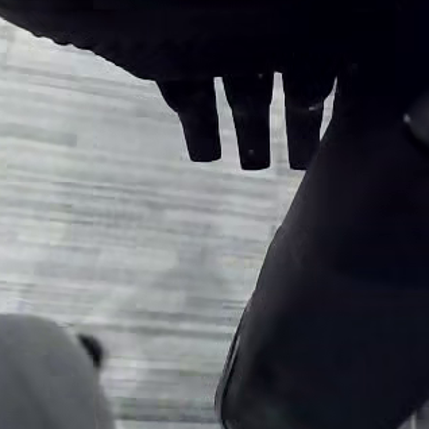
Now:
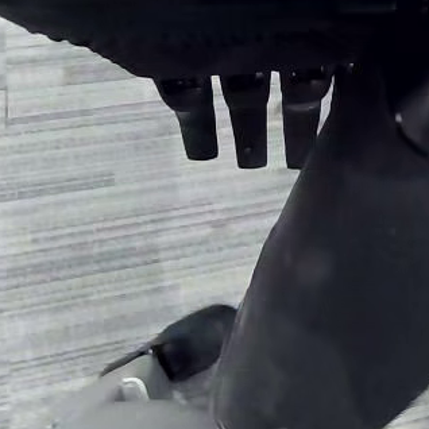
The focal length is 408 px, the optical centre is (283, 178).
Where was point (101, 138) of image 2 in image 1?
[80, 103]
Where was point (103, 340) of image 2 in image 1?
[14, 281]
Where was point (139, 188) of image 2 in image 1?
[98, 155]
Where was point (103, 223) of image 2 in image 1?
[53, 176]
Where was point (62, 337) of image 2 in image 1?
out of view
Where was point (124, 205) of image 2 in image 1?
[79, 166]
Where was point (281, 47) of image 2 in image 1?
on the gripper
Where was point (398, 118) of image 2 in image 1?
on the gripper
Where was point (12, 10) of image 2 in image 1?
on the gripper
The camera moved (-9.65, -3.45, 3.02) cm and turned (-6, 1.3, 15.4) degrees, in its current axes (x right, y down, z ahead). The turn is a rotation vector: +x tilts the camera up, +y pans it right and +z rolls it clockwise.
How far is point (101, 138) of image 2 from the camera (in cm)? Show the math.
Same point in image 1: (80, 103)
Lens distortion: small
With the camera's turn undone = (80, 103) rotated by (6, -1.3, -15.4) degrees = (46, 117)
Parallax in x = 46 - 101 = -55 px
Pixels from centre = 46 - 283 = -237 px
Depth = (focal length * move right - pixels from centre * move ahead) / parallax = (408 * (-9.65) - (-237) * 3.02) / (-55) = (-3937.2 - (-715.74)) / (-55) = -3221.46 / (-55) = 58.6 cm
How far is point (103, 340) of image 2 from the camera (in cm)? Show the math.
Same point in image 1: (14, 281)
Lens distortion: small
With the camera's turn undone = (14, 281) rotated by (6, -1.3, -15.4) degrees = (40, 305)
Parallax in x = 40 - 103 = -63 px
Pixels from centre = 40 - 283 = -243 px
Depth = (focal length * move right - pixels from centre * move ahead) / parallax = (408 * (-9.65) - (-243) * 3.02) / (-63) = (-3937.2 - (-733.86)) / (-63) = -3203.34 / (-63) = 50.8 cm
